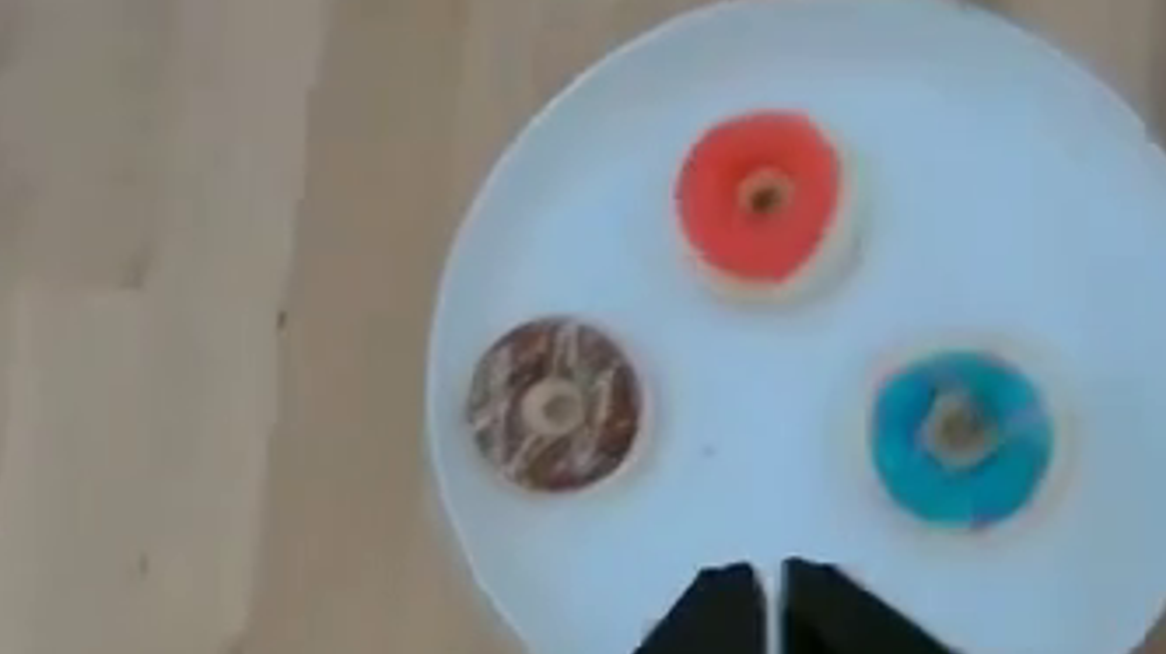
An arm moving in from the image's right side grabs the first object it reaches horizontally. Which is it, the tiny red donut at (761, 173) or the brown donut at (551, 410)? the tiny red donut
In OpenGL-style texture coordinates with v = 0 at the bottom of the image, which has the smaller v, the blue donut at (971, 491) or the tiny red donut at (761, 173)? the blue donut
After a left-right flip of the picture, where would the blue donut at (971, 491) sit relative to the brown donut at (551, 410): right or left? left
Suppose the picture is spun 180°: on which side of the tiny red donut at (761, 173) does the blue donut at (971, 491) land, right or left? left
